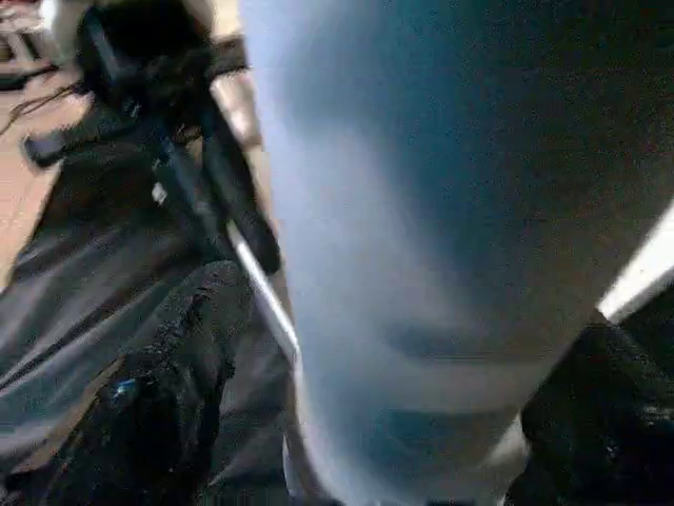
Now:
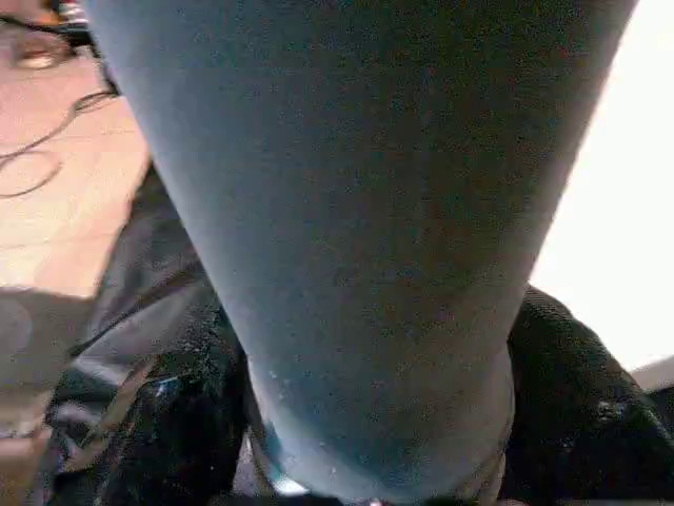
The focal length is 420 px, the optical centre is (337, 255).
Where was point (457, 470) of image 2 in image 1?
out of view
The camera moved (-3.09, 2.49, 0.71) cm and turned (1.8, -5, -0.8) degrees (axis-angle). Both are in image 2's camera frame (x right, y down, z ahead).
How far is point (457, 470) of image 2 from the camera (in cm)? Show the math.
Match in image 1: out of view, so can't triangulate
Depth by eye ≈ 7.4 cm
